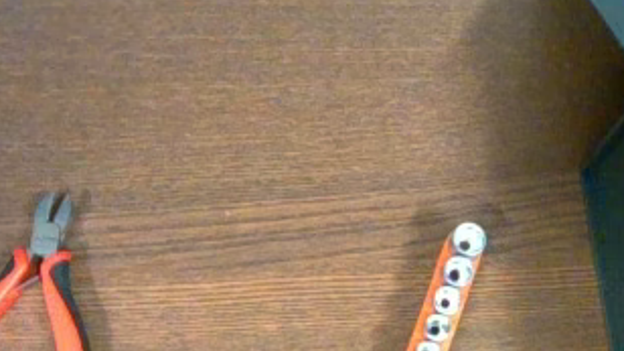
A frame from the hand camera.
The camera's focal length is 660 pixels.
> Tell me the distance from the viewpoint to the spot at (244, 157).
Approx. 33.2 centimetres
> What's the camera's distance to the spot at (428, 349)?
Approx. 27.8 centimetres
> So how far away from us is the spot at (477, 262) in this picture?
Approx. 29.8 centimetres
> Range to the spot at (144, 167)?
Approx. 33.1 centimetres
